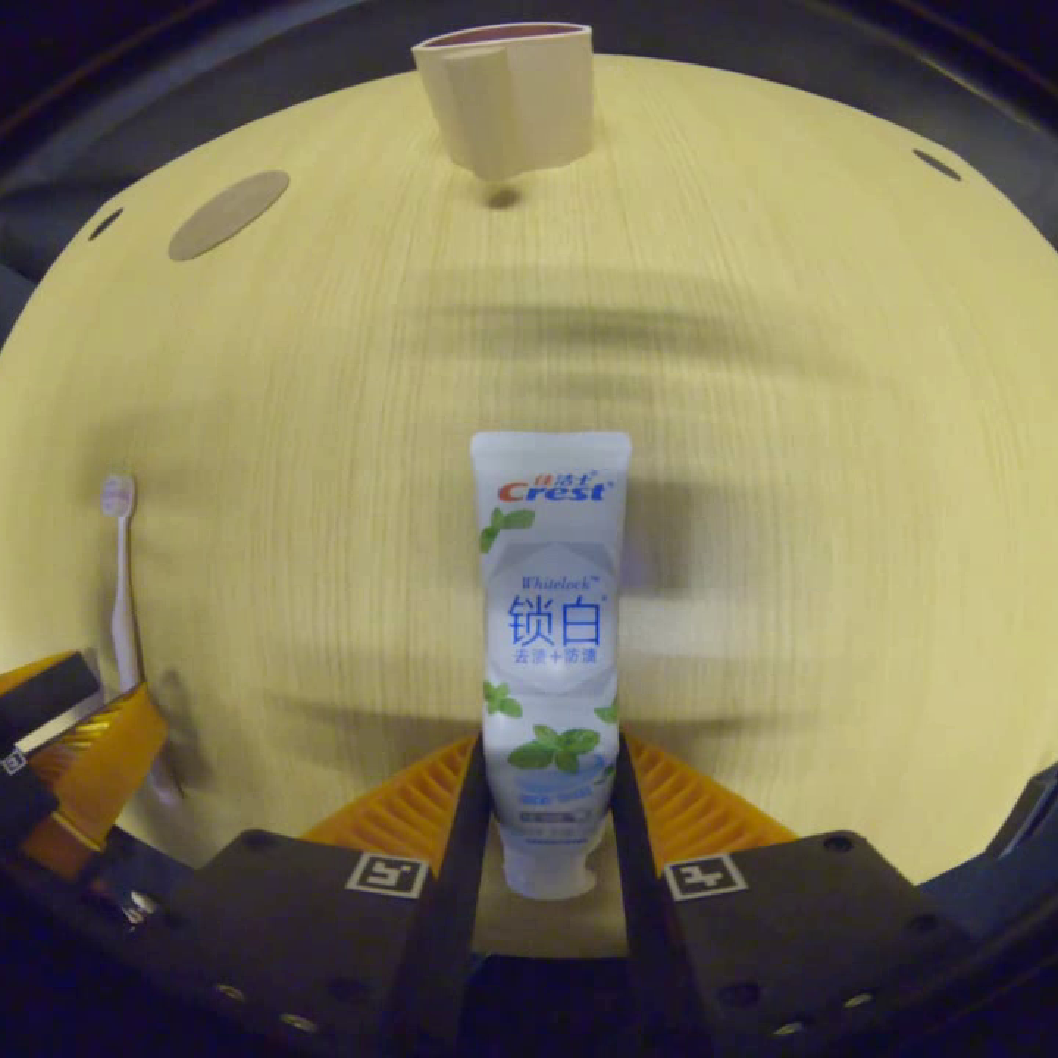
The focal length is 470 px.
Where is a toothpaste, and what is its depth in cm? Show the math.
Location: (551, 632)
Opposite edges: (484, 665), (617, 667)
Apparent size = √((617 - 484)² + (667 - 665)²) = 133 px
Actual size ≈ 3.3 cm
Depth = focal length · actual size / apparent size = 470 · 3.3 / 133 = 11.7 cm
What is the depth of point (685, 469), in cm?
14.6
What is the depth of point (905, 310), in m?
0.149
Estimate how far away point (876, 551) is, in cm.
13.9
